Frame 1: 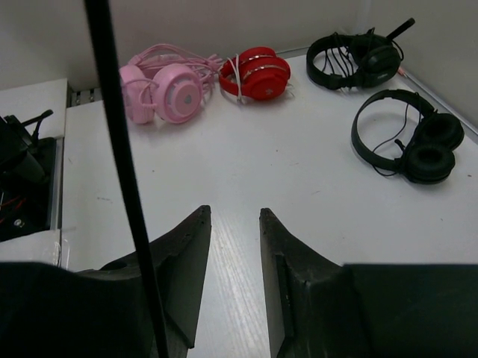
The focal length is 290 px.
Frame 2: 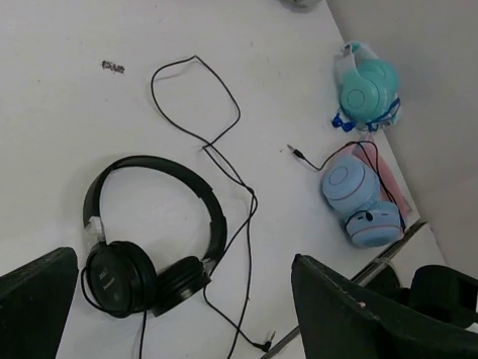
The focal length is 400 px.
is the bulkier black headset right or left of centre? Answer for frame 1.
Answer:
right
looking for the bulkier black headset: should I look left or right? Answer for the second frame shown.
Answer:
left
